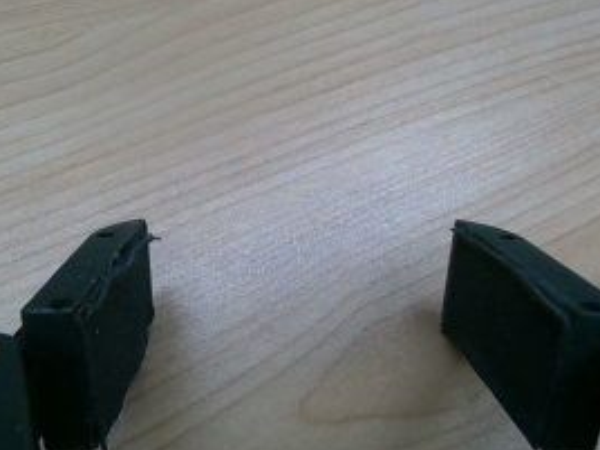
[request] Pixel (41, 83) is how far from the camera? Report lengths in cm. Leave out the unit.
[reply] 13.5
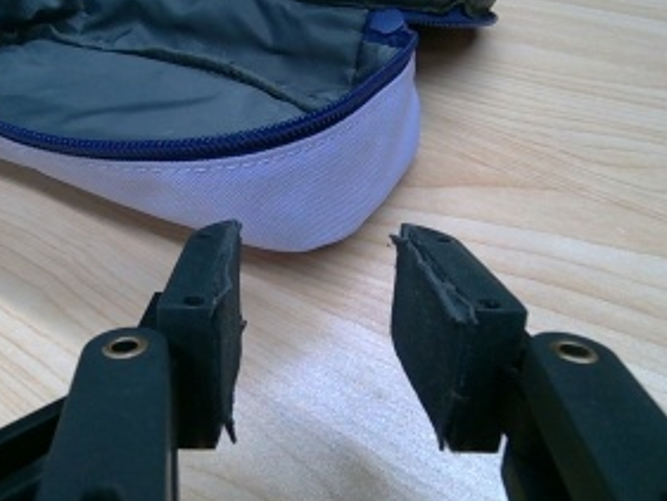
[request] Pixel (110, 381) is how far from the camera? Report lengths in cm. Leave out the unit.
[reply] 6.1
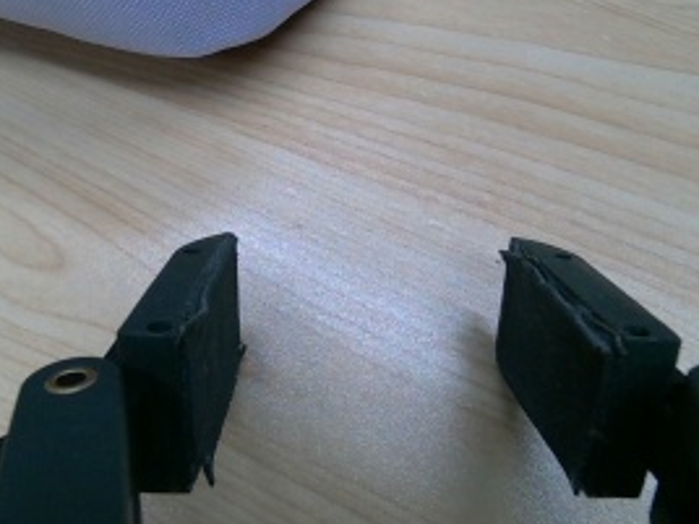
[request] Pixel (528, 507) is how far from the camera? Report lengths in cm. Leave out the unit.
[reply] 9.6
